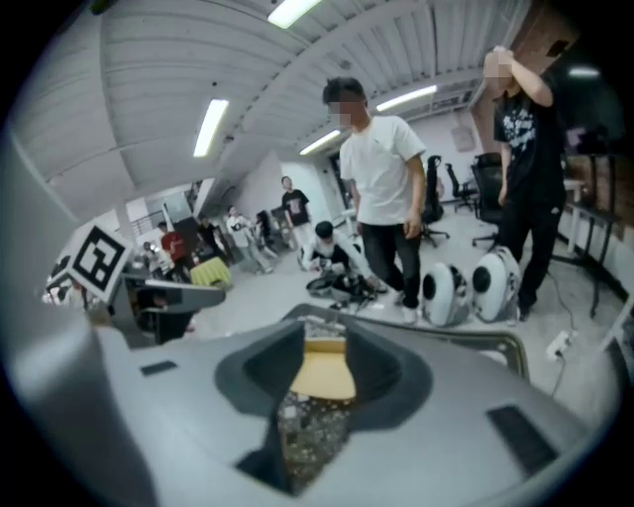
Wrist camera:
How far from the camera would you say point (287, 172) is (metres)? Digits only.
=> 3.62
How distant is point (287, 172) from point (330, 332) (metres)? Digits only.
=> 4.05
Tell me if point (330, 332) is farther away than point (425, 231).
=> no
